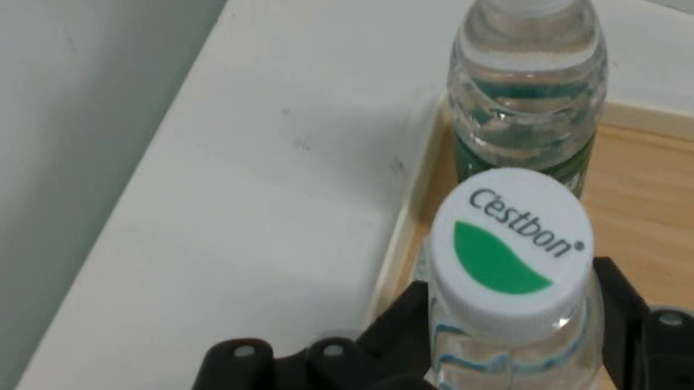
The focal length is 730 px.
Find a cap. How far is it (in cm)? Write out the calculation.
Location: (511, 237)
Opposite edges: (431, 233), (590, 275)
Apparent size = √((590 - 431)² + (275 - 233)²) = 164 px
Physical size ≈ 3.5 cm
Depth = focal length · physical size / apparent size = 730 · 3.5 / 164 = 15.6 cm
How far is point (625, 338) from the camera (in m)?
0.158
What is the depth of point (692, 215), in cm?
36.5
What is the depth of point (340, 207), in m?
0.399
